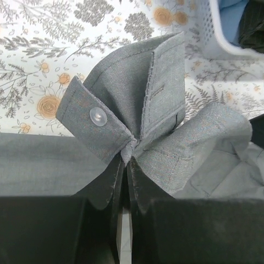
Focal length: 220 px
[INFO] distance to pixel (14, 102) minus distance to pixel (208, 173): -0.067 metres
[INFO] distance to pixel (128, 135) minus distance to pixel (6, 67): -0.218 metres
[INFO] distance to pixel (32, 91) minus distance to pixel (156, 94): 0.224 metres
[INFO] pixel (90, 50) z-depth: 0.388 metres
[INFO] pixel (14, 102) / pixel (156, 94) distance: 0.298 metres
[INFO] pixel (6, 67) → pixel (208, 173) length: 0.400 metres
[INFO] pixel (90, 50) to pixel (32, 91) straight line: 0.125 metres
